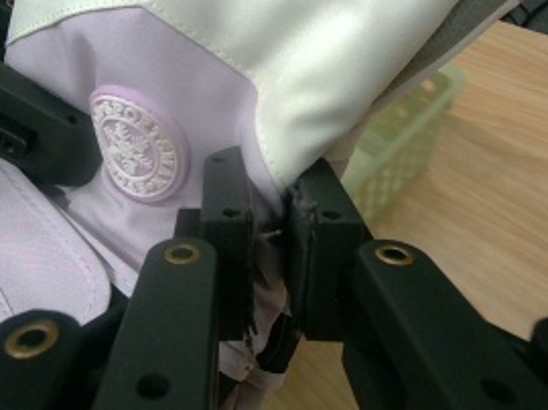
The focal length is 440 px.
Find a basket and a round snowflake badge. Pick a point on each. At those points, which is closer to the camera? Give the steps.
Basket: at (394, 149), depth ≈ 25.8 cm
Round snowflake badge: at (143, 143), depth ≈ 9.5 cm
Comparison: 9.5 < 25.8
Closer to the camera: round snowflake badge
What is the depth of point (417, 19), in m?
0.07
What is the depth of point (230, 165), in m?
0.09
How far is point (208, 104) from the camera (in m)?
0.09
